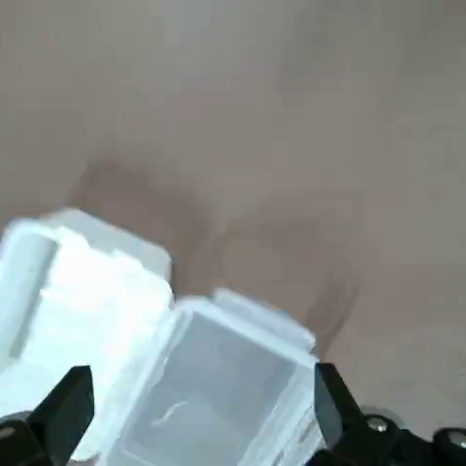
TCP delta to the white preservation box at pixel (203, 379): left: 24 millimetres / down: 168 millimetres / forward: 310 millimetres
